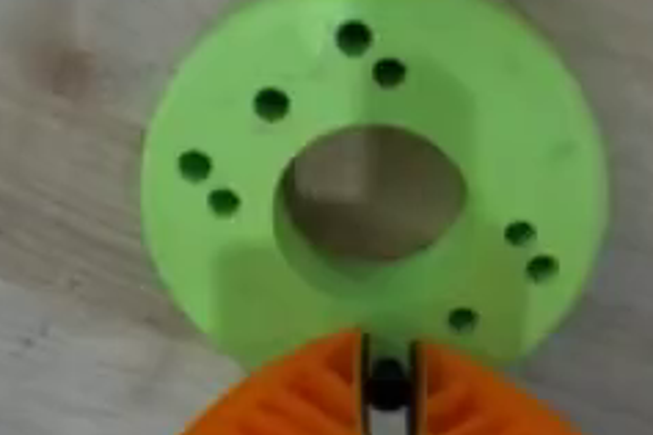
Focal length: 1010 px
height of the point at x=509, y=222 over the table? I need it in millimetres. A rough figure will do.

20 millimetres

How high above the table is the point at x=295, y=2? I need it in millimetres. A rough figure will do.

19 millimetres

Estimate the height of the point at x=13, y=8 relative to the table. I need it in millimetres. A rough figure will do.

0 millimetres

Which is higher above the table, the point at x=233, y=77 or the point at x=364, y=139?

The point at x=233, y=77

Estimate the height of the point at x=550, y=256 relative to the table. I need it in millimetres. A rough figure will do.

15 millimetres

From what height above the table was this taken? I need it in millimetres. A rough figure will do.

193 millimetres

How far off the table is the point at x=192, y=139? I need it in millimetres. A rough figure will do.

20 millimetres

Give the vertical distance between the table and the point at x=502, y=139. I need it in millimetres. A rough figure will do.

20 millimetres

